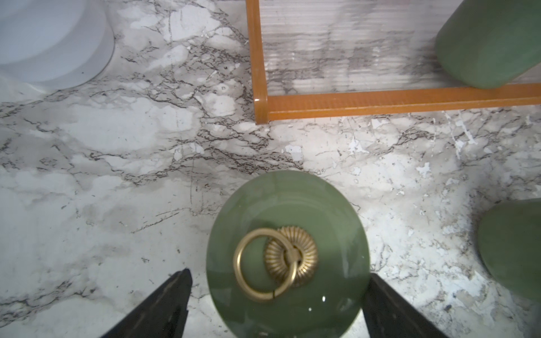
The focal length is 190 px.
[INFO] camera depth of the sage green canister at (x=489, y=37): 14.7 cm.
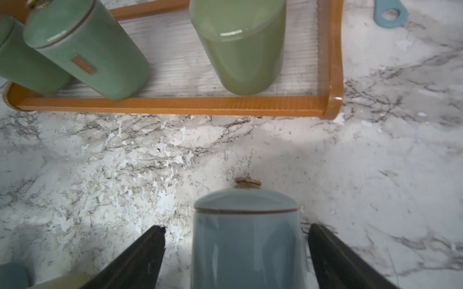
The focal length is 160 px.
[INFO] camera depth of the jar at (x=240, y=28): 10.9 cm.
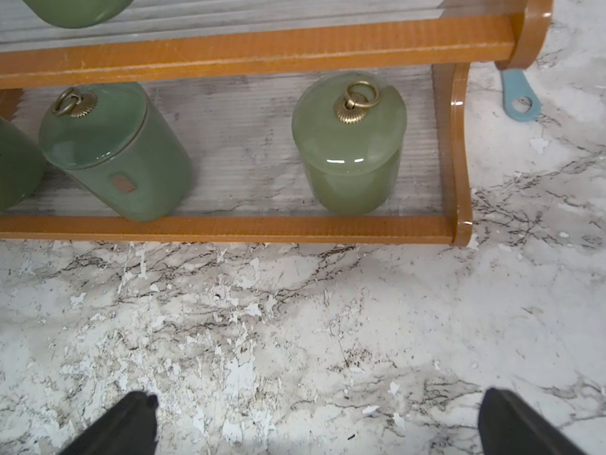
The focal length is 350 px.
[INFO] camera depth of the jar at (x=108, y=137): 23.7 cm.
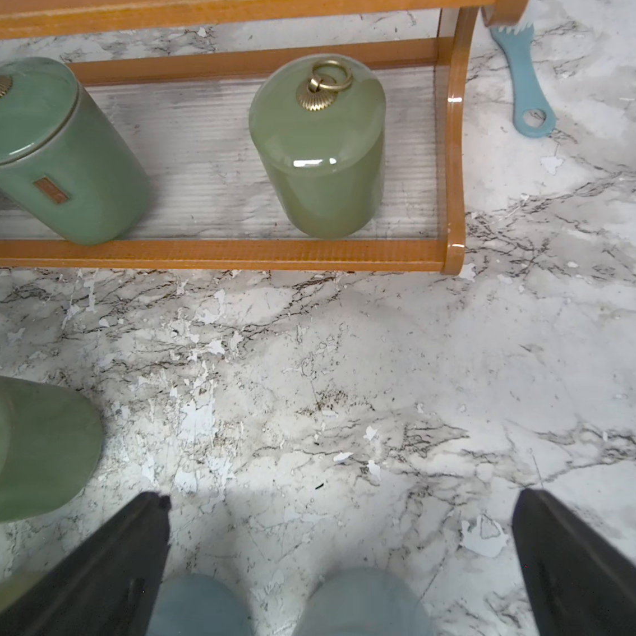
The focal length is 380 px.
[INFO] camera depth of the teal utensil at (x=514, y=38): 32.2 cm.
